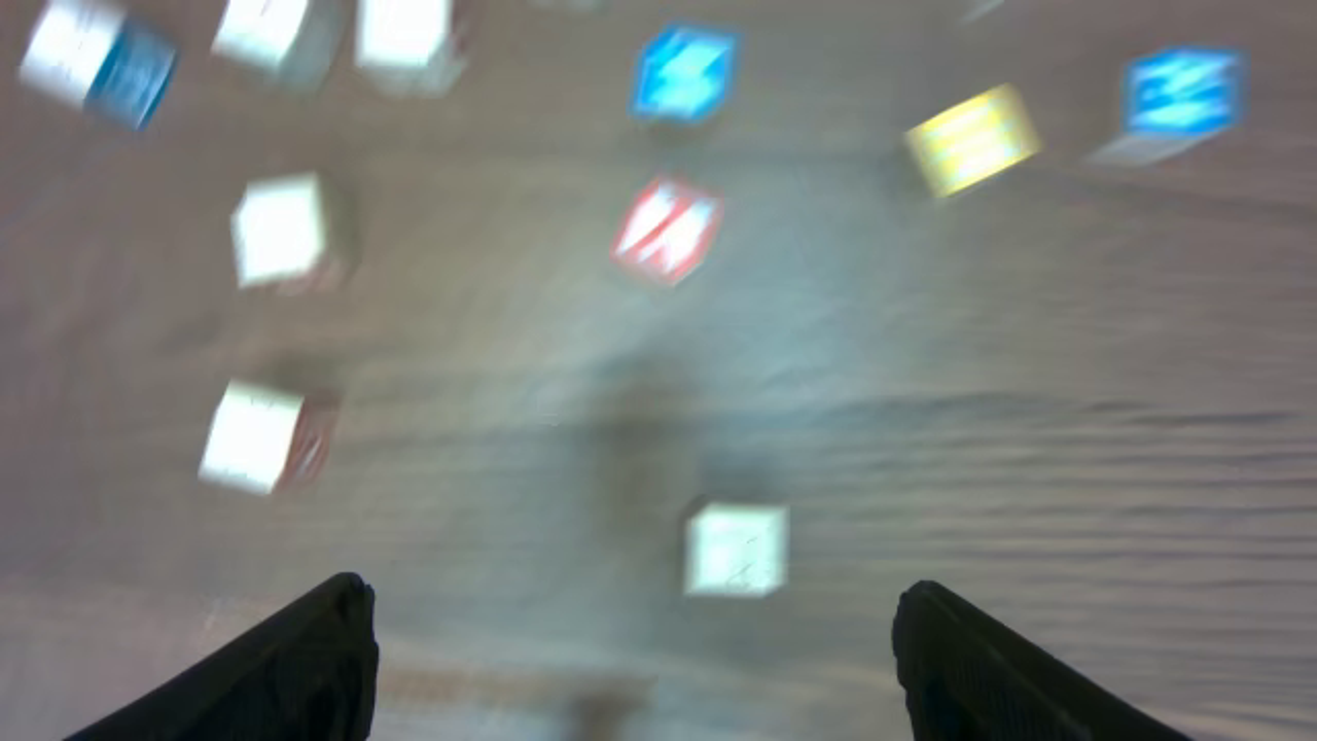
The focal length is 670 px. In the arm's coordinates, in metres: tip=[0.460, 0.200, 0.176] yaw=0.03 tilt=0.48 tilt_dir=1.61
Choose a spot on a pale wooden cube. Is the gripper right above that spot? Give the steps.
Pale wooden cube: pixel (733, 532)
Where the gripper would land: (656, 473)
Error right in the image ≈ 0.028 m
Error up in the image ≈ -0.018 m
Image right, in the arm's axes = (cos(yaw), sin(yaw)) = (cos(0.03), sin(0.03)) = (1.000, 0.030)
Image up, in the arm's axes = (-sin(yaw), cos(yaw)) = (-0.030, 1.000)
Move = error right * image right + error up * image up = 0.028 * (1.000, 0.030) + (-0.018) * (-0.030, 1.000) = (0.029, -0.017) m
Goal = tip + move = (0.460, 0.200) + (0.029, -0.017) = (0.489, 0.183) m
Length of the move = sqrt(0.029^2 + (-0.017)^2) = 0.034 m
Lined up (within 0.02 m)? 0.034 >= 0.02, so no
